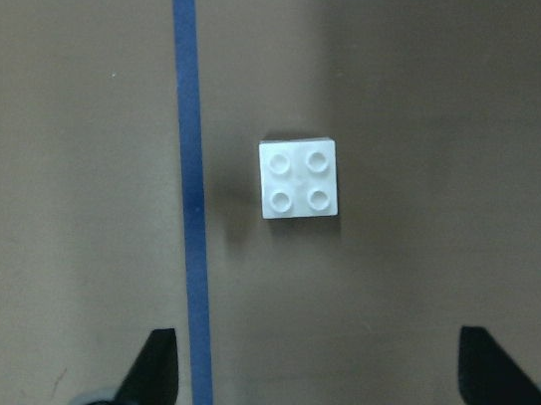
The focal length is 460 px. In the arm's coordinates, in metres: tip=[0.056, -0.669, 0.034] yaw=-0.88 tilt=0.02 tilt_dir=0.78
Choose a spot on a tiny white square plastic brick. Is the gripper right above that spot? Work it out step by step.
Tiny white square plastic brick: pixel (298, 171)
Where the gripper would land: (313, 292)
Error right in the image ~ -0.006 m
Error up in the image ~ 0.054 m
Image right, in the arm's axes = (cos(yaw), sin(yaw)) = (cos(-0.88), sin(-0.88)) = (0.637, -0.771)
Image up, in the arm's axes = (-sin(yaw), cos(yaw)) = (0.771, 0.637)
Move = error right * image right + error up * image up = -0.006 * (0.637, -0.771) + 0.054 * (0.771, 0.637) = (0.038, 0.039) m
Goal = tip + move = (0.056, -0.669) + (0.038, 0.039) = (0.094, -0.630) m
Distance to move = sqrt(0.038**2 + 0.039**2) = 0.054 m
Lined up (within 0.02 m)? 0.054 >= 0.02, so no
